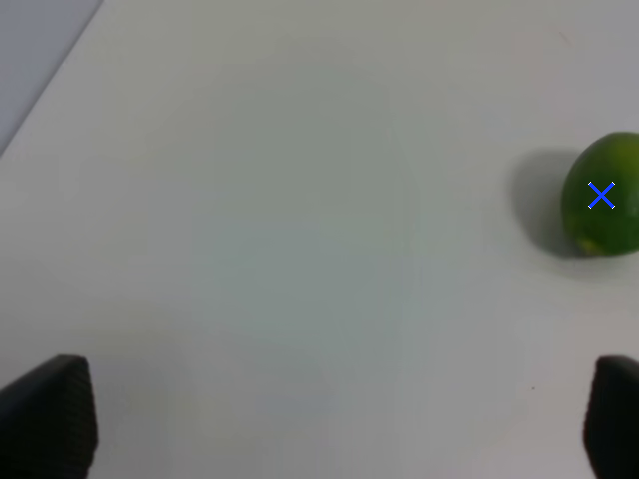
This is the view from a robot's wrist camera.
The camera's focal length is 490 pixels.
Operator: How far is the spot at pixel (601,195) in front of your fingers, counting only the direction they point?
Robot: 185 mm.
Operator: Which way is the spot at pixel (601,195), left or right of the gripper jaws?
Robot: Right.
